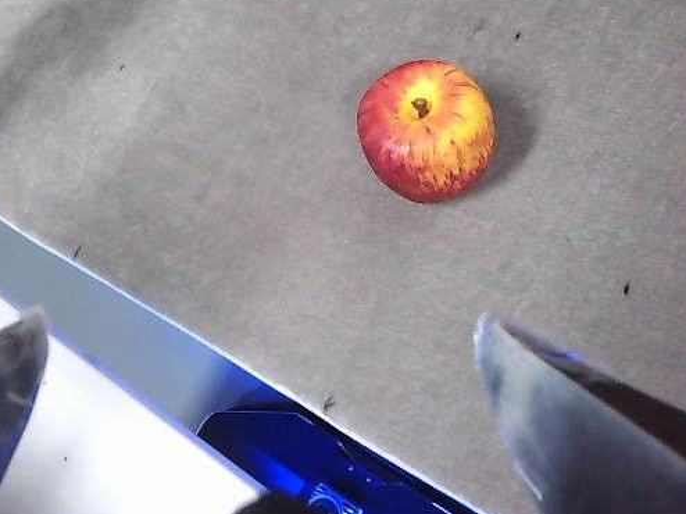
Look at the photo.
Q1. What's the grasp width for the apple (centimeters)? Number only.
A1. 6.5

